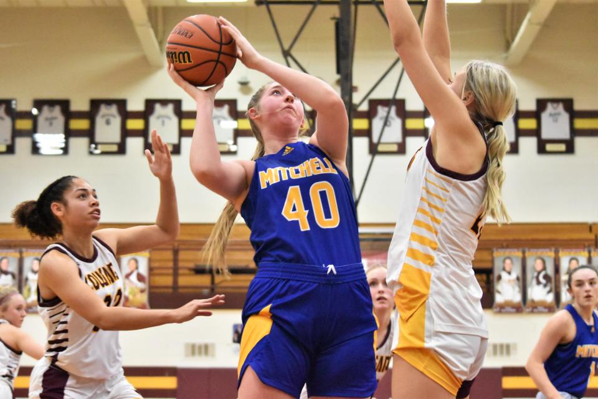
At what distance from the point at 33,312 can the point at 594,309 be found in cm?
873

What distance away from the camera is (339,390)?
2666 millimetres

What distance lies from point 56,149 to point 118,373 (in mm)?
10306

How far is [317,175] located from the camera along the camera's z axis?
288 centimetres

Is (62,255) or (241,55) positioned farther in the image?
(62,255)

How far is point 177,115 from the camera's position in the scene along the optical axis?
13297 millimetres

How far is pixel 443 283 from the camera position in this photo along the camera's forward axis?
2570 mm

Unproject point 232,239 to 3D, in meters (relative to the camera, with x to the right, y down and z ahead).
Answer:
(-1.15, 0.69, 12.71)

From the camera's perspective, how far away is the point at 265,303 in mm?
2686

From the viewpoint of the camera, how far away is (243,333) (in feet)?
8.97

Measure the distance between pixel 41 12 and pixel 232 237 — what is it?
5.51 meters

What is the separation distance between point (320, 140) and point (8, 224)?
11.4 meters

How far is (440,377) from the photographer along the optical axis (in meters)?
2.49

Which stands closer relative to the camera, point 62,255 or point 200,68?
point 200,68

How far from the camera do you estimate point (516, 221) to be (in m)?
12.9

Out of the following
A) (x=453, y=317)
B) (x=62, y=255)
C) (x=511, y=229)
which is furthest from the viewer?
(x=511, y=229)

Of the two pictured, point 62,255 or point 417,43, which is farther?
point 62,255

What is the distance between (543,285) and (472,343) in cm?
954

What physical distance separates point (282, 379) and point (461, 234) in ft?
2.70

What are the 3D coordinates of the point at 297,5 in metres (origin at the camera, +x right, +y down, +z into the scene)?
(-0.03, -3.64, 13.77)

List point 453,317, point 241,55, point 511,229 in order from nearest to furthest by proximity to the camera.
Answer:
point 453,317 → point 241,55 → point 511,229

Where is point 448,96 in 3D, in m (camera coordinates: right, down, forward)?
(0.51, -0.35, 2.49)

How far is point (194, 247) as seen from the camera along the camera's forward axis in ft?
40.8
